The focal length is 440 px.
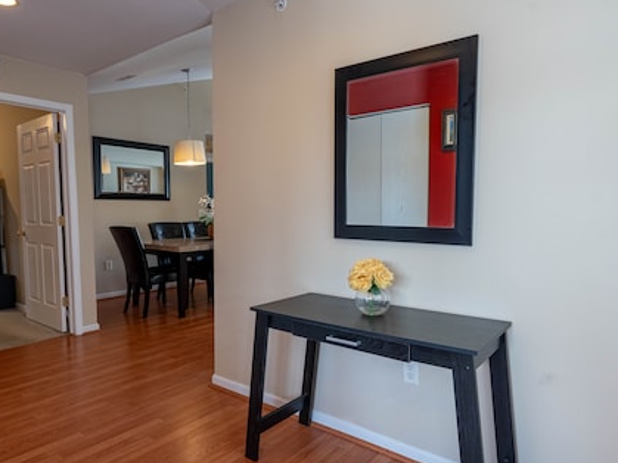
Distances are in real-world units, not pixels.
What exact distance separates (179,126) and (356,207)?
16.3ft

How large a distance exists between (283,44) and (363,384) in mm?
1820

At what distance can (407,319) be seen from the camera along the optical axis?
5.90ft

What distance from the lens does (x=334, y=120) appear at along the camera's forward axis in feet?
7.18

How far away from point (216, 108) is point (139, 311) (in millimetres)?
2978

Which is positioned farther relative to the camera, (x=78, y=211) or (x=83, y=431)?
(x=78, y=211)

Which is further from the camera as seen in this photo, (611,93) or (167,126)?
(167,126)

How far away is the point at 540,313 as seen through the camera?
164 centimetres

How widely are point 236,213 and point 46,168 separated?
2.45 m

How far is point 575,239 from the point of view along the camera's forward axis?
156cm

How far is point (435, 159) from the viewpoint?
1.86 metres

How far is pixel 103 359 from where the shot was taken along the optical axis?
11.2 ft

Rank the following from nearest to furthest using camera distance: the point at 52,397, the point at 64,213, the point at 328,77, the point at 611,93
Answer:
the point at 611,93
the point at 328,77
the point at 52,397
the point at 64,213

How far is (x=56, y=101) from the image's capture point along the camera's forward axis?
151 inches

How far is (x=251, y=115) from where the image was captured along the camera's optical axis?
8.42ft

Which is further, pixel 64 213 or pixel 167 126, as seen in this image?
pixel 167 126

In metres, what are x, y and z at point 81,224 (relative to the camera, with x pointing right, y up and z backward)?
(-2.06, 0.06, -4.02)

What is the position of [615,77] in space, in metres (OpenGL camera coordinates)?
(1.02, 0.51, -1.46)

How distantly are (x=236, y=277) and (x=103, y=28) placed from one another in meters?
1.88

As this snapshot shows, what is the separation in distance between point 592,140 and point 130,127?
5.53 metres

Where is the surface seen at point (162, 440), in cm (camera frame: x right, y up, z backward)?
(-73, -105, -221)

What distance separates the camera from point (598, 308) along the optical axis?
5.00 feet

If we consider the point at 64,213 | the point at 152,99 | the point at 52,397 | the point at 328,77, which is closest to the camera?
the point at 328,77
